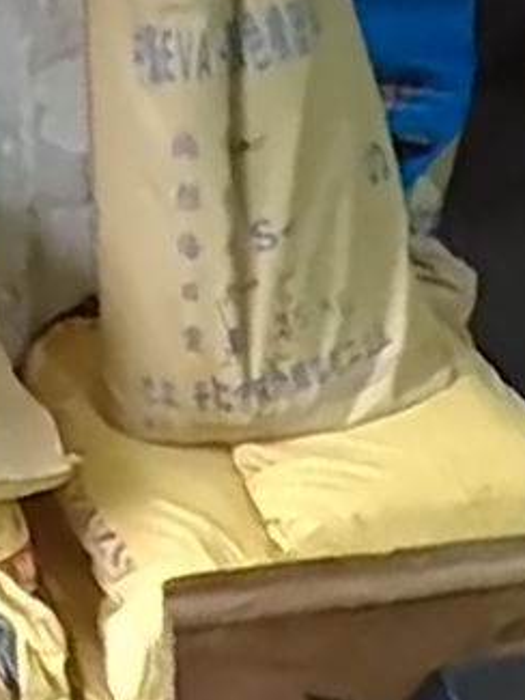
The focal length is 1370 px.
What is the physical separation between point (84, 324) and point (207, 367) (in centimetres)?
38.9

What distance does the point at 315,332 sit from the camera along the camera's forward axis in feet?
5.696

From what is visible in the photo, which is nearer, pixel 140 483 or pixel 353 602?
pixel 353 602

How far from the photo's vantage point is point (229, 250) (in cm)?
166.3

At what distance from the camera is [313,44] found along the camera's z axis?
165.5cm

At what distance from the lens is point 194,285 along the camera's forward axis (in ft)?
5.494

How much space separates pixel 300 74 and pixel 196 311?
0.983ft

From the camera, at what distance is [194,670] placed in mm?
408

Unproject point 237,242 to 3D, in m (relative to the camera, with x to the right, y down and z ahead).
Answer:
(-0.027, -0.124, 1.663)

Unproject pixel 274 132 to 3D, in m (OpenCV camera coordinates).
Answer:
(0.016, -0.243, 1.616)

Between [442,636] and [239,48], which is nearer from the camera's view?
[442,636]

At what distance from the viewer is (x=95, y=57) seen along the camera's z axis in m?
1.633

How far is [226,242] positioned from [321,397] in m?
0.241

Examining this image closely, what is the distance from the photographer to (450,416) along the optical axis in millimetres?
1765

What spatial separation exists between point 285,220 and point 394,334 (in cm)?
21.3

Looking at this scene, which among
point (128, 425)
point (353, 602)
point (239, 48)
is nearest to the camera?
point (353, 602)

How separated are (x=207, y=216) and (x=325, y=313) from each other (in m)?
0.202

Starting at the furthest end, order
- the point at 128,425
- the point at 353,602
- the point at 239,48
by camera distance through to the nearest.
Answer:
the point at 128,425, the point at 239,48, the point at 353,602

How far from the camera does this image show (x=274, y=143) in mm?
1627

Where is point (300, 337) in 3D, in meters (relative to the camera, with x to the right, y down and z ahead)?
(0.048, -0.015, 1.733)

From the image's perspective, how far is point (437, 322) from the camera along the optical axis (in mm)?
2090

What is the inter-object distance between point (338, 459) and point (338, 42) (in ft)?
1.657

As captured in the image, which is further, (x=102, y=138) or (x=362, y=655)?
(x=102, y=138)
